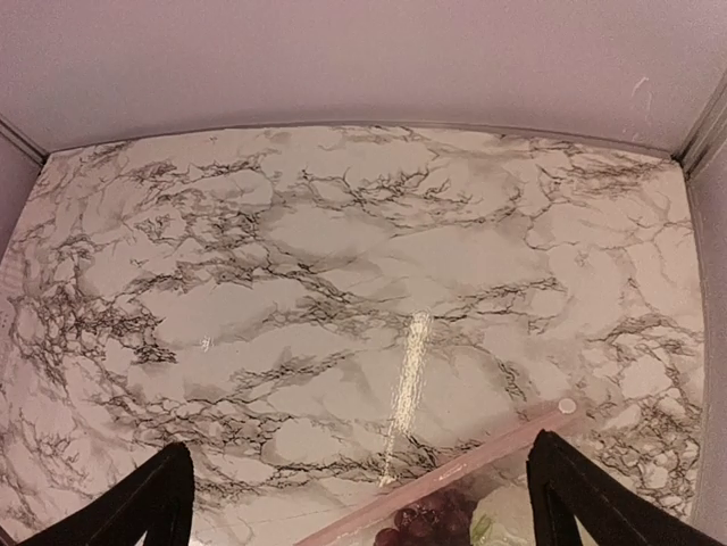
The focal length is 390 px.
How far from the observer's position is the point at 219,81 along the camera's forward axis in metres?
0.448

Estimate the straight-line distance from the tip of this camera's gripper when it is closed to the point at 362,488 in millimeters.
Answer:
260

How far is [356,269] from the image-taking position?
0.391 metres

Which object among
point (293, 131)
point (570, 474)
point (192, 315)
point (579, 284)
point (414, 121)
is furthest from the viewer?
point (293, 131)

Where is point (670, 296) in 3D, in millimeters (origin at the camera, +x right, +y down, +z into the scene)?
(320, 26, 306)

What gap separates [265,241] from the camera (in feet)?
1.403

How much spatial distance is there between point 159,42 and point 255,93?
0.146 metres

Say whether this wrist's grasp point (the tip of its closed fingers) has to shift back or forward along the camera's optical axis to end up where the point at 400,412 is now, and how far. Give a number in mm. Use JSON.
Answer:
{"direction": "forward", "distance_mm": 237}

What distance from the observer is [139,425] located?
376 millimetres

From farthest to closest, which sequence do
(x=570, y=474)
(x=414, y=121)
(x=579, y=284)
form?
(x=414, y=121)
(x=579, y=284)
(x=570, y=474)

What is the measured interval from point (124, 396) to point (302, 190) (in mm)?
325

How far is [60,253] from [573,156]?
0.744 m

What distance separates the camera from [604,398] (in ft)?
0.957

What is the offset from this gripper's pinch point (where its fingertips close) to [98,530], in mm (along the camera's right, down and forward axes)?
(-51, -1, -41)

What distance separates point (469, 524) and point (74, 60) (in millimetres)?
739

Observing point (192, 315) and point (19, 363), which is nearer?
point (192, 315)

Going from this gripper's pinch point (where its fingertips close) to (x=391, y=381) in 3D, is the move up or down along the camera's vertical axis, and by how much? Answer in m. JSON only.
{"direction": "down", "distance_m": 0.048}

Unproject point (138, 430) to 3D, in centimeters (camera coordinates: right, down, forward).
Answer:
(-24.6, 18.2, 37.4)

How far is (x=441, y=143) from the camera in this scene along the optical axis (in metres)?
0.427

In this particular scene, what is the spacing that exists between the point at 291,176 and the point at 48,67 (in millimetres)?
461

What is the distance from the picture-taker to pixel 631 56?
28.2cm

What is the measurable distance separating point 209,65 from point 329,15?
17.9 cm

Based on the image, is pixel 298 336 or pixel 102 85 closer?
pixel 298 336

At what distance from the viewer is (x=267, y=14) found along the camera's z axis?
34.6cm

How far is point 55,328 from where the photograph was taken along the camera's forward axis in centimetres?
46.0

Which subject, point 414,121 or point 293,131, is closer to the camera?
point 414,121

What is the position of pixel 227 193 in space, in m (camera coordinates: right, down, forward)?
(-0.158, -0.095, 0.467)
